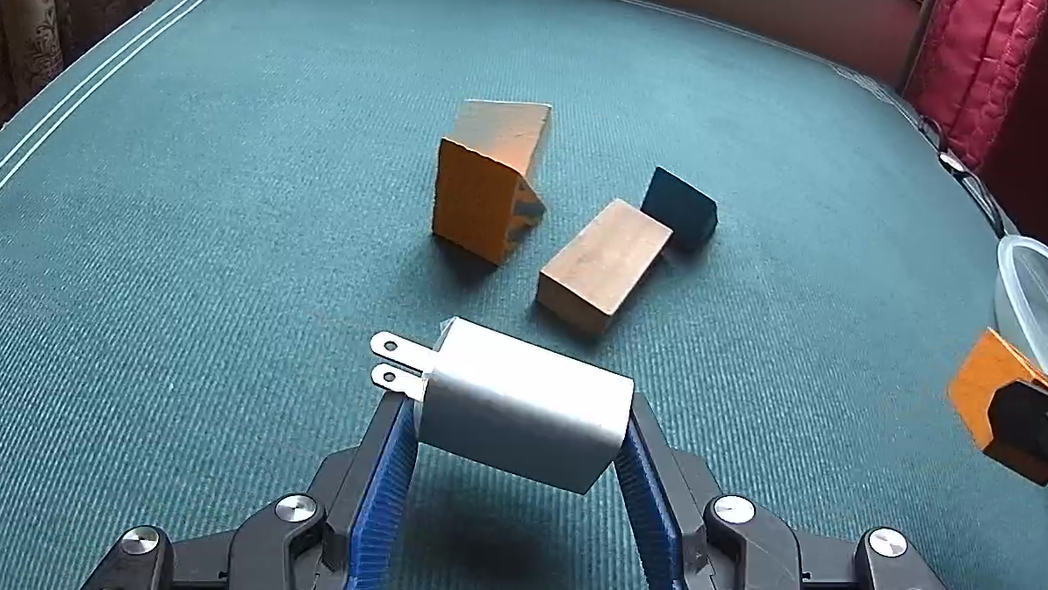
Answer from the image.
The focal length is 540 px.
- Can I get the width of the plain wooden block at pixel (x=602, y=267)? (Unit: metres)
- 0.028m
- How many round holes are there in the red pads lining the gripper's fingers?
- The pads are blue, with ridges rather than round holes.
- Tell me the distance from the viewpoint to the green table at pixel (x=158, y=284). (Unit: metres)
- 0.157m
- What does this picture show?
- A robot gripper holds a white plug adapter above a teal-green ribbed surface with several orange, plain wooden and dark blocks on it.
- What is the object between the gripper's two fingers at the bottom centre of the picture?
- A white power plug adapter
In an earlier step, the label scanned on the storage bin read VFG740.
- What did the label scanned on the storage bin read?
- The storage bin's label read VFG740.
